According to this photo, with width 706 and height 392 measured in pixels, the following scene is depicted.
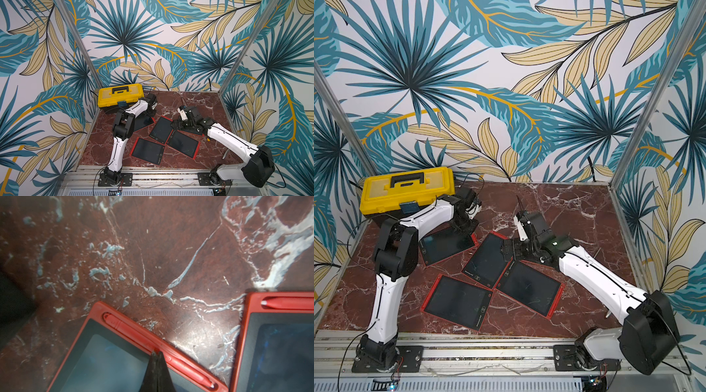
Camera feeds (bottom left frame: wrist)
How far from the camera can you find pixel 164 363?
7.8 centimetres

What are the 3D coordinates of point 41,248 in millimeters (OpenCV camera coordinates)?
(-91, -33, 87)

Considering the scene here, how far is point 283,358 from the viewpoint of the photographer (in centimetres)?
9.8

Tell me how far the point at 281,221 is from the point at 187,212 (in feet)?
0.23

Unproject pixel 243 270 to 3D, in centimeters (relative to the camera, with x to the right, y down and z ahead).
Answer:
(7.0, -1.7, 8.8)

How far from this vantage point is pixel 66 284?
3.61 inches

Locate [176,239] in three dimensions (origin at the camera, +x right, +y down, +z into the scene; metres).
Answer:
(0.015, -0.039, 0.084)

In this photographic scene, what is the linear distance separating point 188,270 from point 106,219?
0.07 m

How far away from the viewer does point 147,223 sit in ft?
0.27

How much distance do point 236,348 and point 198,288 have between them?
6.5cm

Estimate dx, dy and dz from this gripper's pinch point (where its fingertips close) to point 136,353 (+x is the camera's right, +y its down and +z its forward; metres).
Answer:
(-0.018, 0.000, 0.004)

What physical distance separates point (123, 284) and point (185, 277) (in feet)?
0.17

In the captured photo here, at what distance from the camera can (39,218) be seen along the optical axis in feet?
0.27

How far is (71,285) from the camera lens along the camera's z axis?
0.301ft

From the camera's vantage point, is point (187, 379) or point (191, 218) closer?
point (191, 218)

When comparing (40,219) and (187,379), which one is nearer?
(40,219)

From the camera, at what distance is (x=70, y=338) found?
0.10 metres

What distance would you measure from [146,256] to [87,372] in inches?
4.46

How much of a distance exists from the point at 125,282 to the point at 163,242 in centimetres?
4.2

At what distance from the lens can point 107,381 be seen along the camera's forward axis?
10.5 cm

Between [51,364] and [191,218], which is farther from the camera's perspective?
[51,364]

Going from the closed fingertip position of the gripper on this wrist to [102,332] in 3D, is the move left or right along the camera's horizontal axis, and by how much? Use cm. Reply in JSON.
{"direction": "left", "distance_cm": 4.7}

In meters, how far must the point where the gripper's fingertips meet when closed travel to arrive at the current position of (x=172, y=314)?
0.04

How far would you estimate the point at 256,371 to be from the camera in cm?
10.1

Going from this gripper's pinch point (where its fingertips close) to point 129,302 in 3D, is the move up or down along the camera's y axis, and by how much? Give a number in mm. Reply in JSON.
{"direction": "up", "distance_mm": 43}
